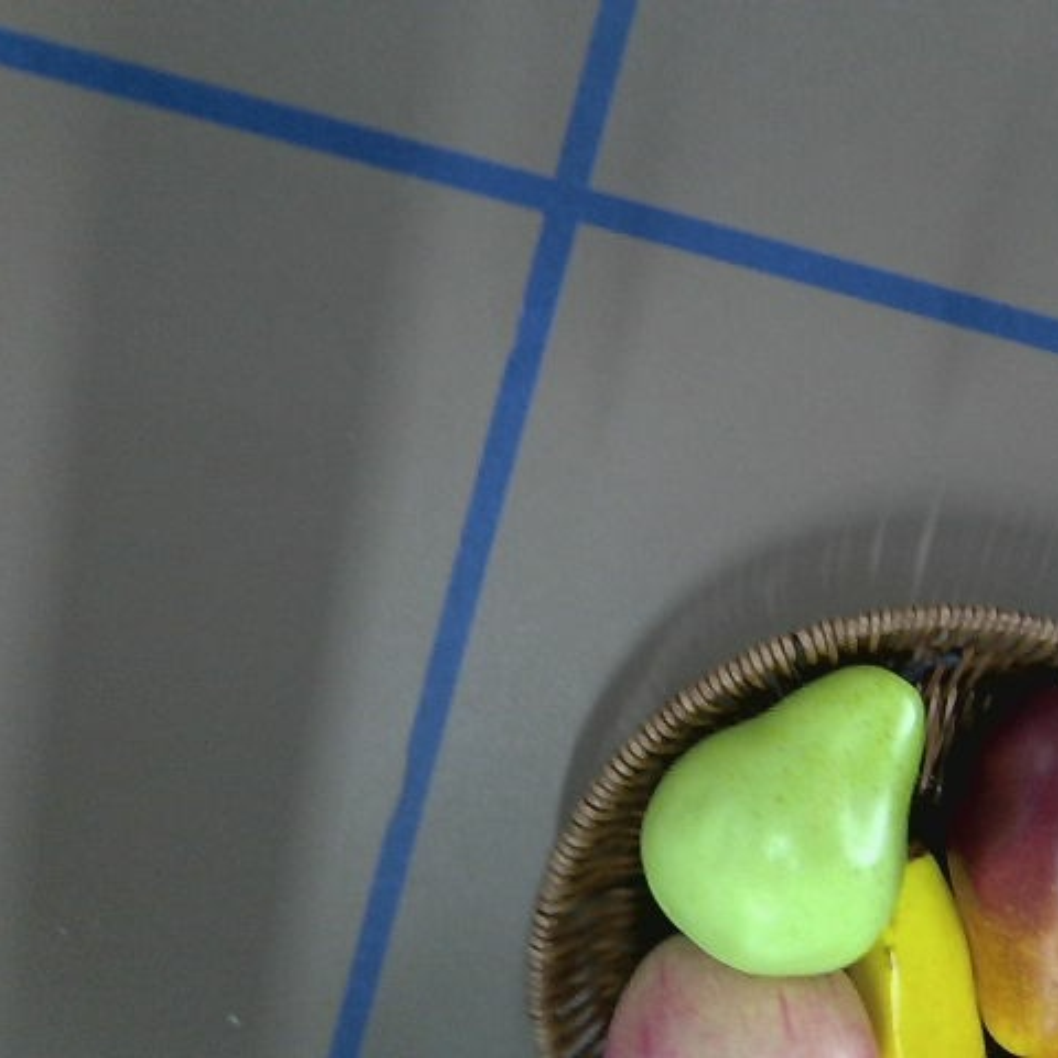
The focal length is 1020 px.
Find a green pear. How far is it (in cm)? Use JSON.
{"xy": [774, 838], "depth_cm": 26.4}
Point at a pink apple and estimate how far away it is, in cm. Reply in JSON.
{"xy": [686, 1003], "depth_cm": 27.8}
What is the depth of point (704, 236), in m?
0.295
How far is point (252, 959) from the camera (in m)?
0.339
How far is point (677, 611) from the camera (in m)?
0.320
